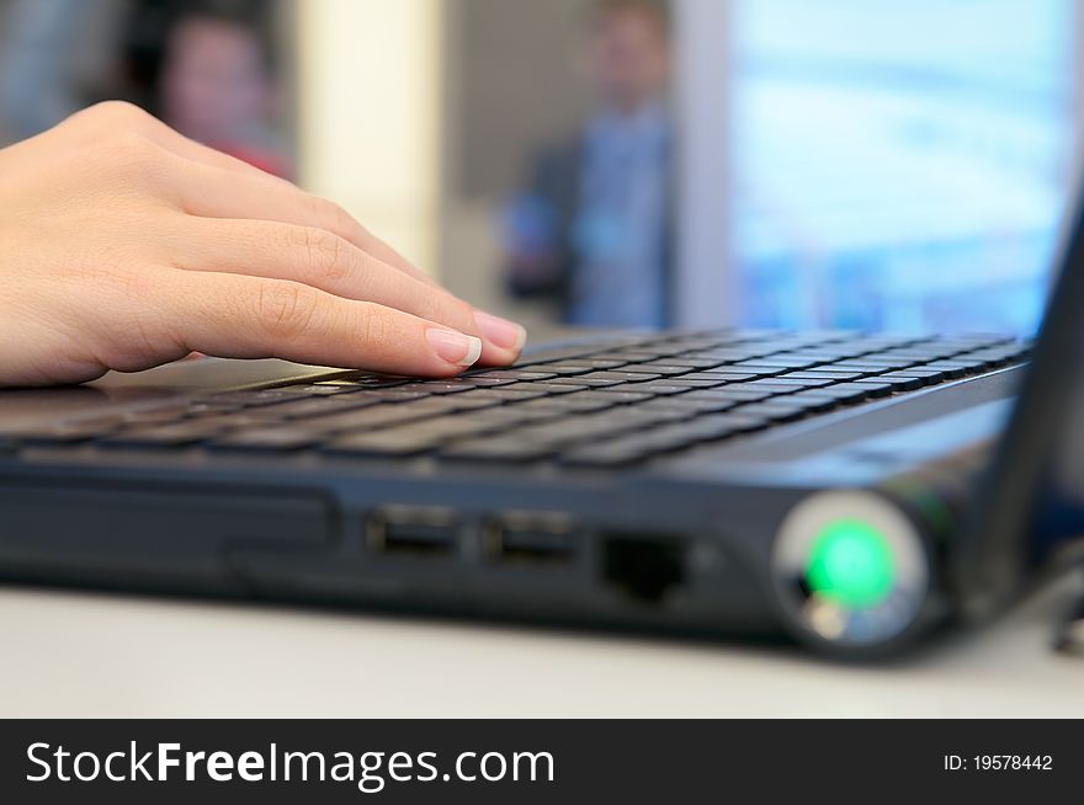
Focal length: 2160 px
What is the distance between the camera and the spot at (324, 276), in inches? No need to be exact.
18
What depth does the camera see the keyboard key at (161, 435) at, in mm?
342
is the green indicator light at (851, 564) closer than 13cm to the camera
Nope.
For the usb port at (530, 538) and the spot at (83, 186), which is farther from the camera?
spot at (83, 186)
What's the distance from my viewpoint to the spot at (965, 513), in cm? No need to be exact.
28
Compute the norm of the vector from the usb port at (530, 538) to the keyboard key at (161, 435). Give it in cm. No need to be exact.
7
